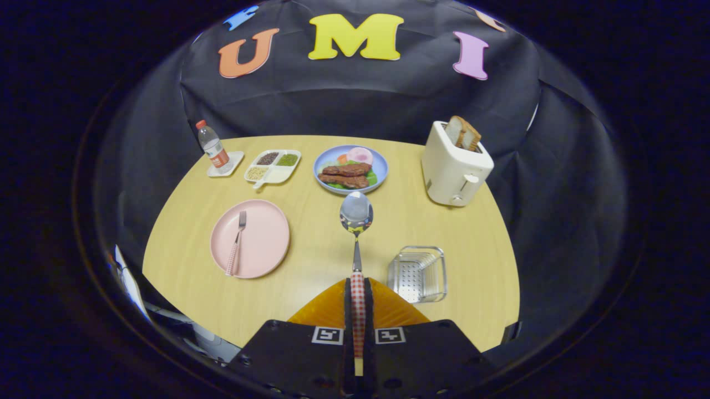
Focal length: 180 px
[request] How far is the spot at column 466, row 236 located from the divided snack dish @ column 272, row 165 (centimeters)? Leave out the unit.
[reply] 57.8
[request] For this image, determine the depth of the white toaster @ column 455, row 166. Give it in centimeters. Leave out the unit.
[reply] 33.1
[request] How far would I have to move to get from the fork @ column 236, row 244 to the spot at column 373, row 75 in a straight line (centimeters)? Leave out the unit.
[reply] 74.6
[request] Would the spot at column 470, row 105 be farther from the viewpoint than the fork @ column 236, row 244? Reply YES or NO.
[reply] YES.
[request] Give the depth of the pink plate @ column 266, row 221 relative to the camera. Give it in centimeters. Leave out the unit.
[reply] 36.7
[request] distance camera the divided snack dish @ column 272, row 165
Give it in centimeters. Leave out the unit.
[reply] 48.0
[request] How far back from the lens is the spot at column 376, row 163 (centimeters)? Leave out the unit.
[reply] 50.8
